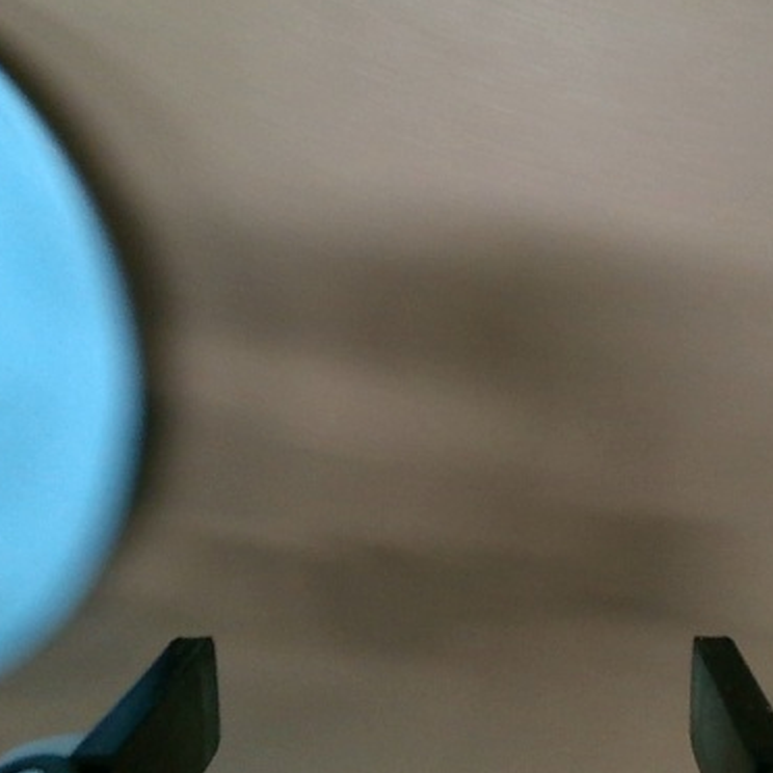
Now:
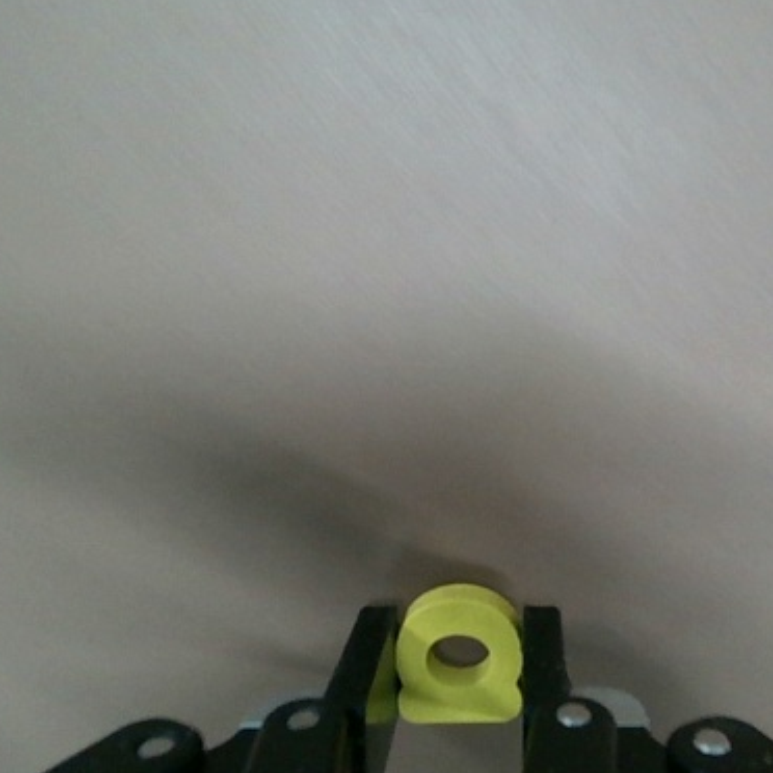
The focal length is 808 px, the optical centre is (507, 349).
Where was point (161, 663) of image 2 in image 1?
[588, 771]
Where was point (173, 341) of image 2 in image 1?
[552, 569]
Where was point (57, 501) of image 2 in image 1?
[495, 687]
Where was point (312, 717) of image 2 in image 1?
on the gripper
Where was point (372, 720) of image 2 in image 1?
on the gripper
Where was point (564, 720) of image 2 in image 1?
on the gripper
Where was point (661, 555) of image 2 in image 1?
out of view
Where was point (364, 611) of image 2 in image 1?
on the gripper
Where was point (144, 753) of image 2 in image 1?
on the gripper
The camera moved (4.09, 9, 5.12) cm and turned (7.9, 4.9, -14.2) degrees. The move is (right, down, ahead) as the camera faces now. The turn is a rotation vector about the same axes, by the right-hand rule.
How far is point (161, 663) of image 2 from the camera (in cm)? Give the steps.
Same point in image 1: (588, 771)
Lens distortion: small
Corrected for the turn = (588, 771) rotated by (-7.9, -4.9, 14.2) degrees = (393, 923)
Disparity in y = 923 − 663 = 260 px
Pixels from centre = 923 − 349 = 574 px
Depth = (focal length × move down − pixels from centre × move ahead) ÷ disparity = (808 × 9 − 574 × 5.12) ÷ 260 = (7272 − 2938.88) ÷ 260 = 4333.12 ÷ 260 = 16.7 cm
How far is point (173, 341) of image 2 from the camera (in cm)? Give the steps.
Same point in image 1: (552, 569)
Lens distortion: small
Corrected for the turn = (552, 569) rotated by (-7.9, -4.9, 14.2) degrees = (412, 690)
Disparity in y = 690 − 341 = 349 px
Pixels from centre = 690 − 349 = 341 px
Depth = (focal length × move down − pixels from centre × move ahead) ÷ disparity = (808 × 9 − 341 × 5.12) ÷ 349 = (7272 − 1745.92) ÷ 349 = 5526.08 ÷ 349 = 15.8 cm
